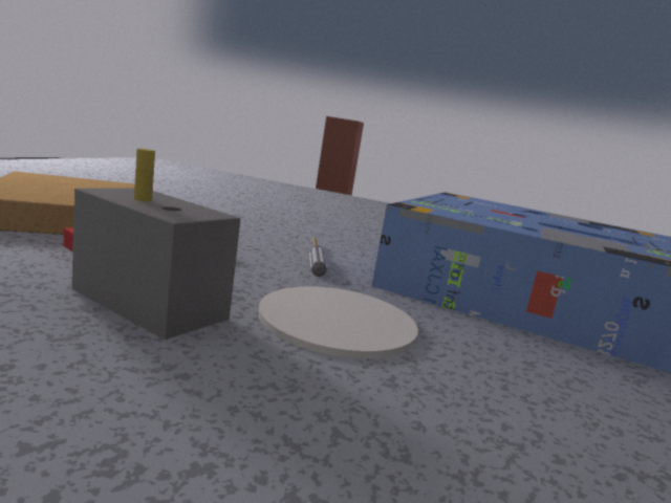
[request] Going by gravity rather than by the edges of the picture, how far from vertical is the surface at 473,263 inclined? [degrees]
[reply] 0°.
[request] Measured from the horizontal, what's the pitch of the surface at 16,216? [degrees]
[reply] 90°.
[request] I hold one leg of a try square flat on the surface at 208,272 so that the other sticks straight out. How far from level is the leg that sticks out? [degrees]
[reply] 0°.
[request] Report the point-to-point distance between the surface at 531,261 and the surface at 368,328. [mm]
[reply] 119 millimeters.
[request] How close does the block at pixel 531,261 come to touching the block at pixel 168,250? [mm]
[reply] 128 millimeters.
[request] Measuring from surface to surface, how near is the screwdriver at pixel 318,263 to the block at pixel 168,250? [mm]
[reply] 103 millimeters.
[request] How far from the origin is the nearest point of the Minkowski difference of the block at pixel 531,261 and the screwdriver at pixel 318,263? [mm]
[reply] 34 millimeters.
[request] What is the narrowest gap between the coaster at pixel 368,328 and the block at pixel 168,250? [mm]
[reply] 16 millimeters.
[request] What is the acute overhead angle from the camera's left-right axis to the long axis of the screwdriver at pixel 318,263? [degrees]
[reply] 86°.
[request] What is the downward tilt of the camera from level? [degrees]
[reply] 14°.
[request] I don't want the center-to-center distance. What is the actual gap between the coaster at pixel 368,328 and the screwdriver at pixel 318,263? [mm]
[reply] 30 millimeters.
